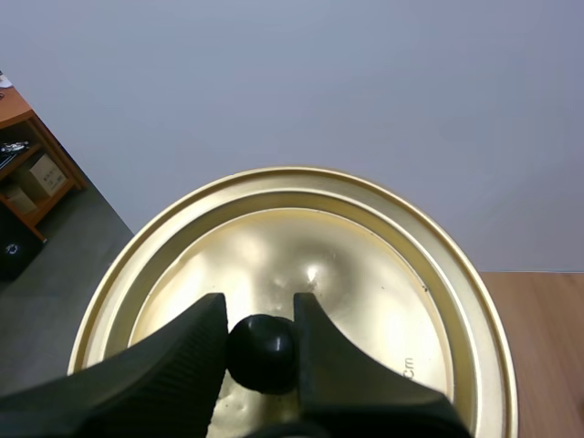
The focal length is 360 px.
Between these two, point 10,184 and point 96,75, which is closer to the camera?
point 96,75

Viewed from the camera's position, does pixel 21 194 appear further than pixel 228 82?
Yes

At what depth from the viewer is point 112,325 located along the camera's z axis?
146 mm

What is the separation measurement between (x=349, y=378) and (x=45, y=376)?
1.648 metres

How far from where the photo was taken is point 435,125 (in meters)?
0.366

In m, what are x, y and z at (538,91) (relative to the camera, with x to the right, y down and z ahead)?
(0.223, -0.118, 0.326)

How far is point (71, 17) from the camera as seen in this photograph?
13.47 inches

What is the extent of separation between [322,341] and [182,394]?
0.036 metres

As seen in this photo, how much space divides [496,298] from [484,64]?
31.8cm

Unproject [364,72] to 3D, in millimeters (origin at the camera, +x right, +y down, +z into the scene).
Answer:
(63, -139, 338)

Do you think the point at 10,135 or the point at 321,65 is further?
the point at 10,135

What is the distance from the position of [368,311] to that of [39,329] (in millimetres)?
1762

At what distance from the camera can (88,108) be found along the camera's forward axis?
42.0 centimetres

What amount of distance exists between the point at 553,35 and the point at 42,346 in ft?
5.829

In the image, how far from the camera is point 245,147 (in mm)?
425

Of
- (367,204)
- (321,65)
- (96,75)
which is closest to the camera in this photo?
(367,204)

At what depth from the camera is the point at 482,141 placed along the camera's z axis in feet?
1.218

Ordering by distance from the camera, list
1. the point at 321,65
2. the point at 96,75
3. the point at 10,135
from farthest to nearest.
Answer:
1. the point at 10,135
2. the point at 96,75
3. the point at 321,65

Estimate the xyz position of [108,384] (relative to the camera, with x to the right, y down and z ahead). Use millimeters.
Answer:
(-34, 30, 63)

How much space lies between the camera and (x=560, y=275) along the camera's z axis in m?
0.491

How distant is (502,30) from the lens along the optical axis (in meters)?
0.296

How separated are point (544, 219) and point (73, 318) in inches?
65.77

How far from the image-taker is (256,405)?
0.126m
